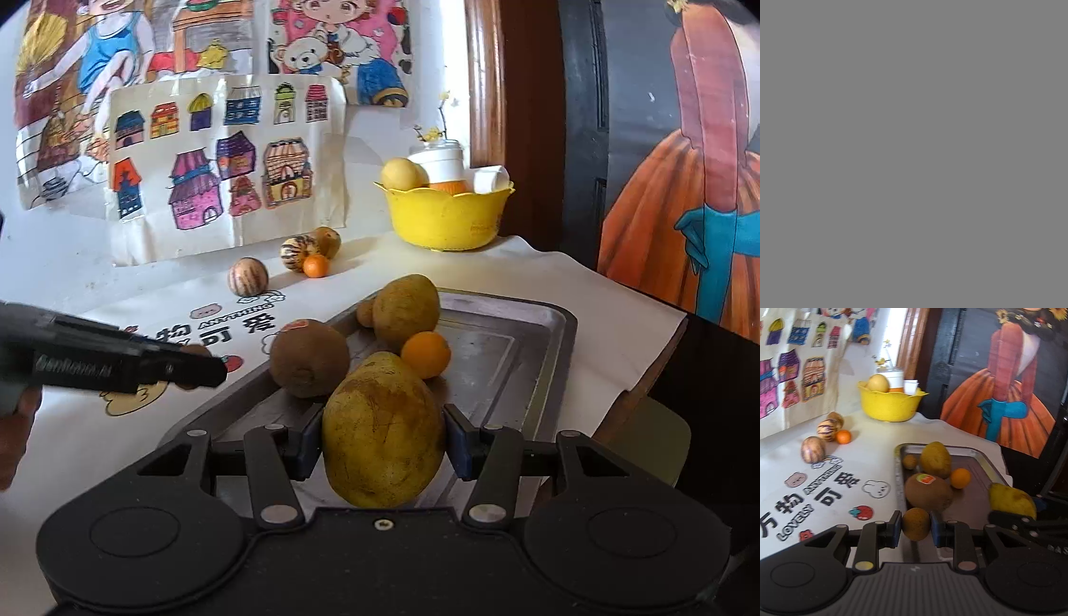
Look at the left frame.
Is the large yellow pear at 382,427 out past 24 cm from the camera? (Y/N)
N
What's the camera depth reading for point 467,354? In centimeters, please.
27.3 cm
Who's farther from the camera here, point 535,288 or point 520,67?
point 520,67
Which is farther away in this picture, point 277,436 or point 366,254?
point 366,254
Where along the depth axis is point 309,191, counting from the camera? In centimeters, please.
51.5 cm
distance from camera to point 131,121? In centimeters, please.
31.9 cm
How far do you reckon point 277,436 is from the large yellow pear at 382,427? In centimeters, please.
3.3 cm
